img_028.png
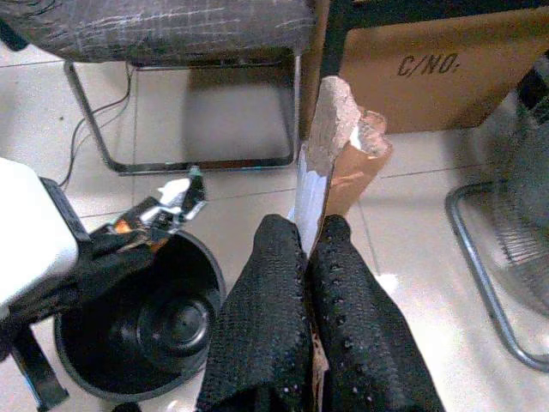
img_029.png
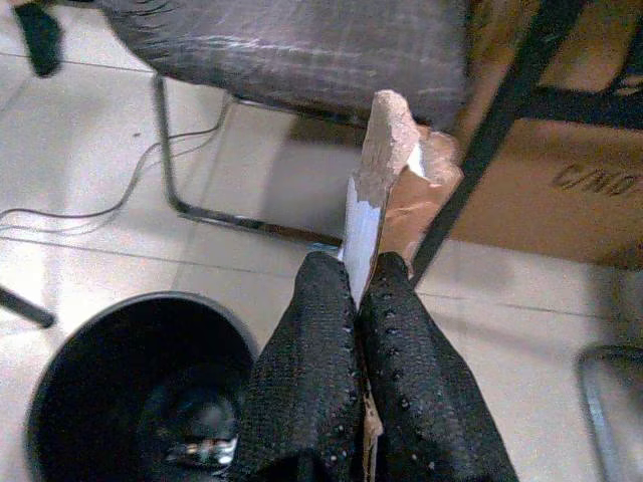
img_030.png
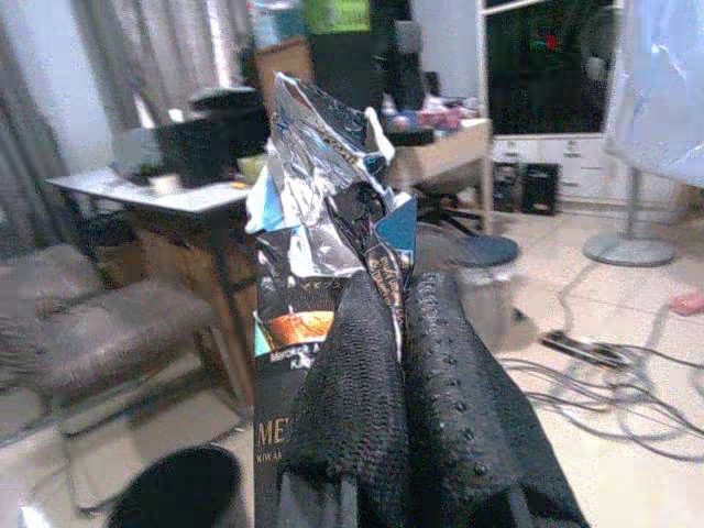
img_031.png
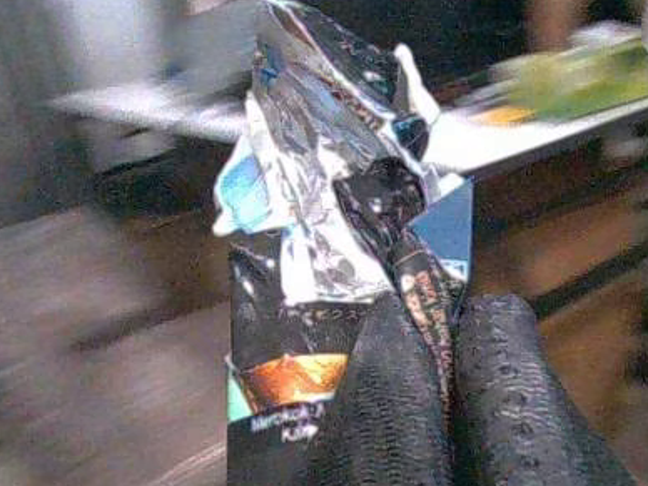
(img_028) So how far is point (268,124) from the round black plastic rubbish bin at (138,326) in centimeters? 61.7 cm.
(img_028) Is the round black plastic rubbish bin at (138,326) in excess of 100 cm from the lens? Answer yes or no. No.
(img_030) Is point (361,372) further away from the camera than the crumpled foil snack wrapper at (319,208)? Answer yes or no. No.
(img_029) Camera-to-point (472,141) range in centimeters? 44.6 cm.
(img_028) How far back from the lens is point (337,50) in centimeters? 47.7 cm.
